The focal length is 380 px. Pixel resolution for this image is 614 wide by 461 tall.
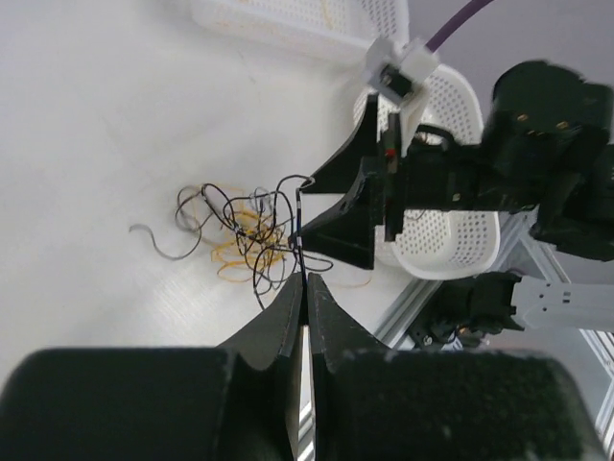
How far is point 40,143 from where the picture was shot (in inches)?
17.77

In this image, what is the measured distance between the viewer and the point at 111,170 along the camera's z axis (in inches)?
18.82

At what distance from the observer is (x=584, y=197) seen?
25.5 centimetres

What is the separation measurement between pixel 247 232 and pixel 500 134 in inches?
13.91

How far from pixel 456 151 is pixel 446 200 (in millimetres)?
38

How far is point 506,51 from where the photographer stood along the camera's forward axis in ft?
2.15

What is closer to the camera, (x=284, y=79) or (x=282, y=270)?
(x=282, y=270)

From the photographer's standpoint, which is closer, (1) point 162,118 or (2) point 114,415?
(2) point 114,415

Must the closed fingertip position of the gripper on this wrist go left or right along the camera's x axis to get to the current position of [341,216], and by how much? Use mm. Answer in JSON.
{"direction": "right", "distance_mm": 37}

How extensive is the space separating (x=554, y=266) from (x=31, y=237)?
986mm

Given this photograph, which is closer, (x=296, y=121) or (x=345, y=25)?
(x=296, y=121)

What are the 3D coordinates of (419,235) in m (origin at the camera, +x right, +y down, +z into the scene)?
(0.221, -0.006, 0.669)

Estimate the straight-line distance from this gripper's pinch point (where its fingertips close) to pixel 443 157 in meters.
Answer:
0.19

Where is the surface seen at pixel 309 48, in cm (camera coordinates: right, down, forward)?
(2.1, -30.3, 59.3)

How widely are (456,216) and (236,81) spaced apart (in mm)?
456

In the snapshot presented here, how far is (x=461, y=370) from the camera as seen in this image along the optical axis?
1.24 inches

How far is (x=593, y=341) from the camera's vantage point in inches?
32.44

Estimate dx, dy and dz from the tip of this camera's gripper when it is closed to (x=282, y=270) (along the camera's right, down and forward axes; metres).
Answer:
(-0.019, 0.028, 0.393)

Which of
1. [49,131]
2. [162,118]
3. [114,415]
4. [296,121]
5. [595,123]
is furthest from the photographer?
[296,121]

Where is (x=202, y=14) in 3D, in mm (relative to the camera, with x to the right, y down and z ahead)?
(-128, -311, 518)

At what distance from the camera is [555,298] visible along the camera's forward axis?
19.19 inches

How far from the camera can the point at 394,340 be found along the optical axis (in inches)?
23.67

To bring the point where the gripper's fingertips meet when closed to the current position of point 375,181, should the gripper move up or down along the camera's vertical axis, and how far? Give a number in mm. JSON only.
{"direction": "up", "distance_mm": 58}

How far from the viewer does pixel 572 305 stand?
0.47m

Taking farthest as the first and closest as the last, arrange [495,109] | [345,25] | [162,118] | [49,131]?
[345,25]
[162,118]
[49,131]
[495,109]

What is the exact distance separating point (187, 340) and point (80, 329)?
0.12 meters

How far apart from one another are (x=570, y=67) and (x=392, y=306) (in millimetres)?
495
